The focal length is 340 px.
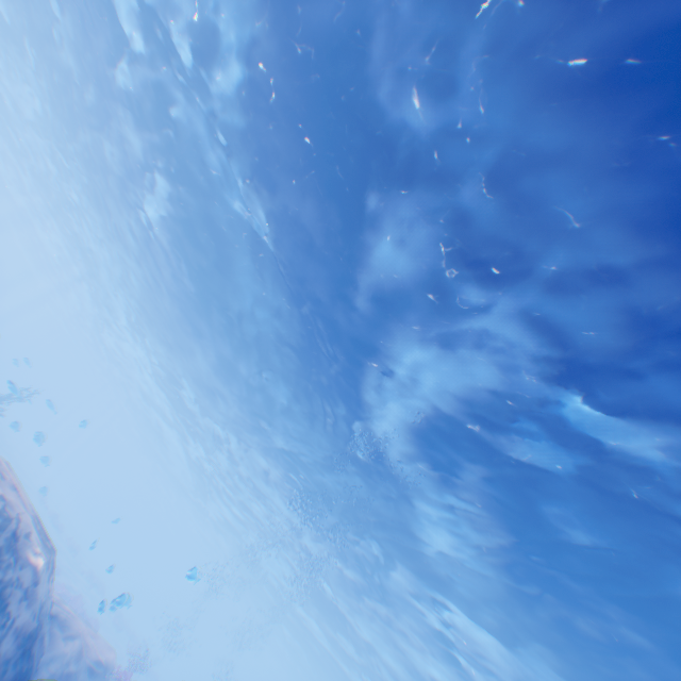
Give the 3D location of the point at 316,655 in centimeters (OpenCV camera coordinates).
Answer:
(-270, 3564, 3847)

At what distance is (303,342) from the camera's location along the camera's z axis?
15133 millimetres

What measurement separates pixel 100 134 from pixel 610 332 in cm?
2694

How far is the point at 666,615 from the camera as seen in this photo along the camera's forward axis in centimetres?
911

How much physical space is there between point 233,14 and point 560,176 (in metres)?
10.9

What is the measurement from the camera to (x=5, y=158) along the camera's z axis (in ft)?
133

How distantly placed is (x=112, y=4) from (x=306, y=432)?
830 inches

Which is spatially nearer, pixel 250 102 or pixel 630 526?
pixel 630 526

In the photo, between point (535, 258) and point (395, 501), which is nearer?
point (535, 258)

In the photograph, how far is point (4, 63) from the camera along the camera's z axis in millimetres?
26734

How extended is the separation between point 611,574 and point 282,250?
14.8 meters

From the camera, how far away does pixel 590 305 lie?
7.41m

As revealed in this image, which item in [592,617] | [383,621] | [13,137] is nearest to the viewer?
[592,617]

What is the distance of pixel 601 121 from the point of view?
614cm

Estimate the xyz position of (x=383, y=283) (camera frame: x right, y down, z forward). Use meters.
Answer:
(1.38, -1.82, 10.88)

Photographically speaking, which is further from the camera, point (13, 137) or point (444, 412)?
point (13, 137)

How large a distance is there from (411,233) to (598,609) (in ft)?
41.9

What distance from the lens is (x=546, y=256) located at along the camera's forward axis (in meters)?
7.58

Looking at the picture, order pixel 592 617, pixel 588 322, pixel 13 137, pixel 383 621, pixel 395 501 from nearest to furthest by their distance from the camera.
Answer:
pixel 588 322 → pixel 592 617 → pixel 395 501 → pixel 383 621 → pixel 13 137

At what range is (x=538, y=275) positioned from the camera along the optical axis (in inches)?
308

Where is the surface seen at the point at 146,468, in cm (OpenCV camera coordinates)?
(-4202, 2775, 7369)

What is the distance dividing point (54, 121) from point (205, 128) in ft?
66.4

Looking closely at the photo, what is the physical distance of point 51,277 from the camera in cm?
5372
